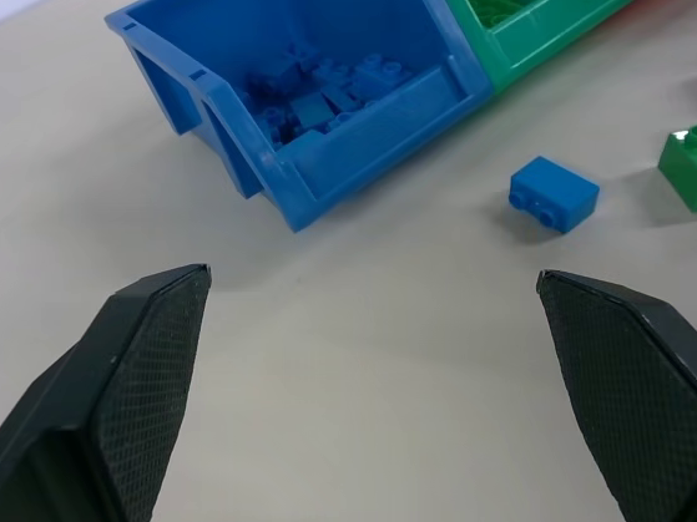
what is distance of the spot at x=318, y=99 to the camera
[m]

0.280

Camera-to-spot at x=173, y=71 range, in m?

0.211

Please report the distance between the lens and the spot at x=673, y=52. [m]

0.269

